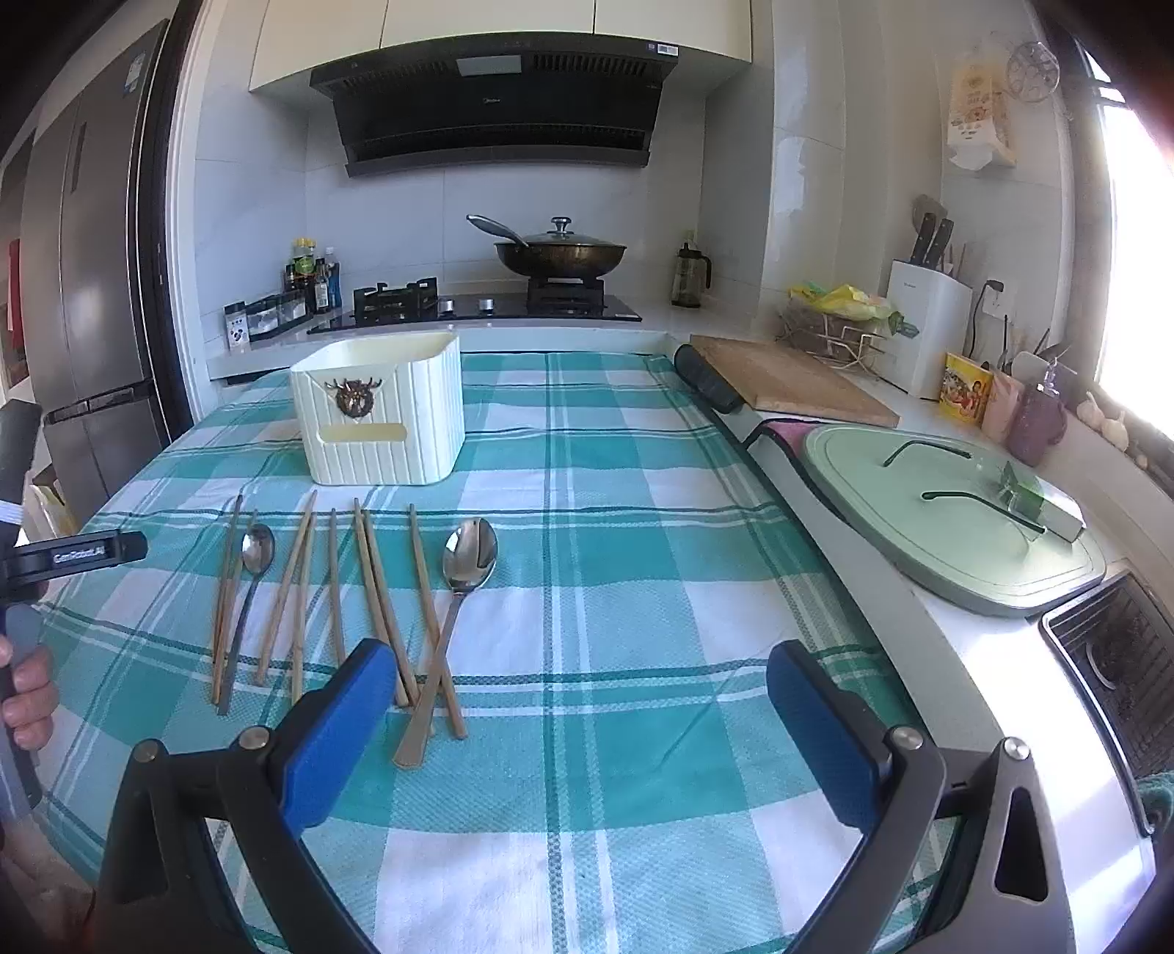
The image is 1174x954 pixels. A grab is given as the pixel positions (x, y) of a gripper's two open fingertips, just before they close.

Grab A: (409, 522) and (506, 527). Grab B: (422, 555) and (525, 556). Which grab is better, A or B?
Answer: B

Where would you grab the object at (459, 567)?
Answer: [[427, 553], [519, 559]]

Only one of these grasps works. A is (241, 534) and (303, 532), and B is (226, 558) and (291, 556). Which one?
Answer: B

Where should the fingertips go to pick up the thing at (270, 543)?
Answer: [[233, 565], [286, 539]]

